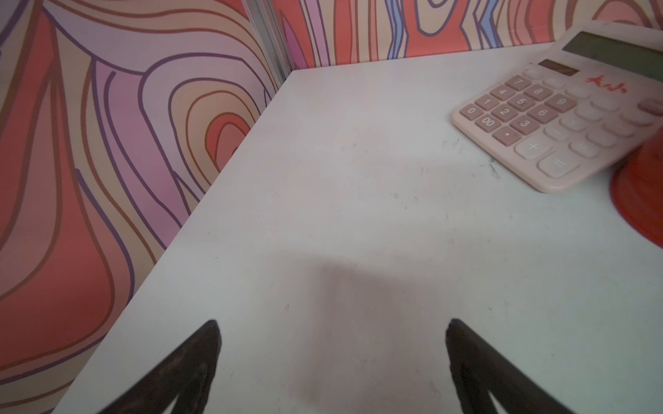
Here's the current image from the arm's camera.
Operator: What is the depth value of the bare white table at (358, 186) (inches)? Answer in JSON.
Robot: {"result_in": 9.2}
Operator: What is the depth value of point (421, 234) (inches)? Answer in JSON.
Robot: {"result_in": 7.4}
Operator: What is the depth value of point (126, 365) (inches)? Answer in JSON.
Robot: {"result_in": 7.4}
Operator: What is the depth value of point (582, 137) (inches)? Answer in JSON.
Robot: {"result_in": 7.1}
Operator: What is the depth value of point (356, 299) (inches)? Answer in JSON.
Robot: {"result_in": 6.8}
